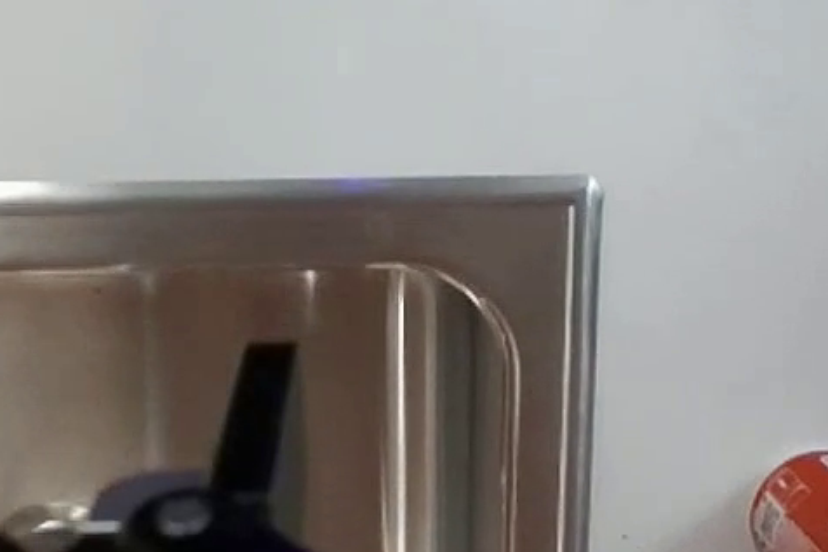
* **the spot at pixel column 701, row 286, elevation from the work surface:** 0 centimeters.
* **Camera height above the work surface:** 48 centimeters.
